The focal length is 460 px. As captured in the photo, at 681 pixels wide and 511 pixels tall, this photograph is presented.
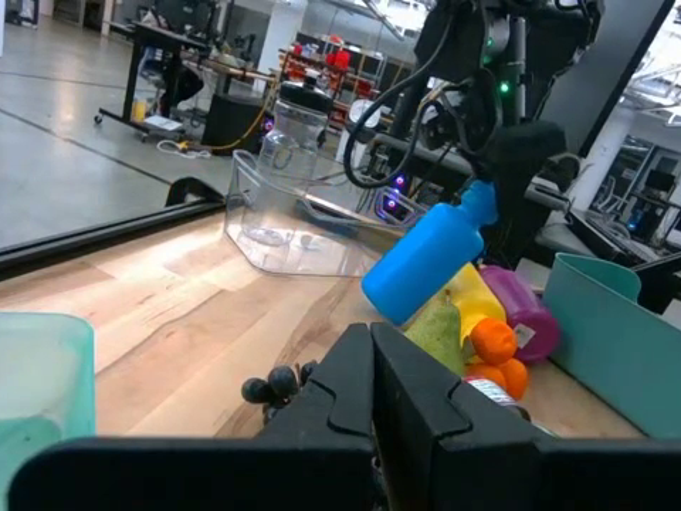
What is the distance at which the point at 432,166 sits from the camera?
110.3 cm

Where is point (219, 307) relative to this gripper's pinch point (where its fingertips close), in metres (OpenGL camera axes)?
(-0.125, -0.030, -0.330)

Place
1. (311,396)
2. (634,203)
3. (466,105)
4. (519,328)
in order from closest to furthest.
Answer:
1. (311,396)
2. (466,105)
3. (519,328)
4. (634,203)

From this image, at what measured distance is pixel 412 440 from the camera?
0.072 metres

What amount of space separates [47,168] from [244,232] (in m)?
2.858

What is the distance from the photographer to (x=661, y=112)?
465.7 cm

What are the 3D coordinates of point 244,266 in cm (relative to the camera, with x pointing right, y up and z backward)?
(-11.4, -1.3, -54.2)

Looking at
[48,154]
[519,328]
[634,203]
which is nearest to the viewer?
[519,328]

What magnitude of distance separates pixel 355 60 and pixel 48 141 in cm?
261.9

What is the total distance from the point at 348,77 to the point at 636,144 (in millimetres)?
3070

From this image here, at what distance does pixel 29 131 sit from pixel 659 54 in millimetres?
5731

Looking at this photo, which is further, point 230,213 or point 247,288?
point 230,213

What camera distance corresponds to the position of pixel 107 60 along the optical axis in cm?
543.2

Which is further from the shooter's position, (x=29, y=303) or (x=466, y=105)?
(x=466, y=105)

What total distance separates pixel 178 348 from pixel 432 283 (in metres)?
0.264

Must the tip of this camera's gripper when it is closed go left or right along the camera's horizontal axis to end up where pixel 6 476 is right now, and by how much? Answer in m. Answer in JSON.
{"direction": "left", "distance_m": 0.184}

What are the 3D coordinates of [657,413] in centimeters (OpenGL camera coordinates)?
(33.1, -16.5, -48.2)

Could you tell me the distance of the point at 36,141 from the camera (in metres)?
3.151

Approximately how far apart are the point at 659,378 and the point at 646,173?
17.097 ft

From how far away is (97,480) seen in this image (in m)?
0.035

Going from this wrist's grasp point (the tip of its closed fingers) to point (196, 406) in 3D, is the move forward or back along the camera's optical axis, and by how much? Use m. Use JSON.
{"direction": "forward", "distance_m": 0.209}

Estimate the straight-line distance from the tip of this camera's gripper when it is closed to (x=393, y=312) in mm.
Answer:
385

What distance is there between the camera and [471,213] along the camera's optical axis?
492mm

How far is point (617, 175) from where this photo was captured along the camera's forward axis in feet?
15.780

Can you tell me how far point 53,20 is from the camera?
6.175 metres

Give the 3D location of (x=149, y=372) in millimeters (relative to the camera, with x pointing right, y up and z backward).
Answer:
(-140, -86, -330)

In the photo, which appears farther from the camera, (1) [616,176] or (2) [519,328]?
(1) [616,176]
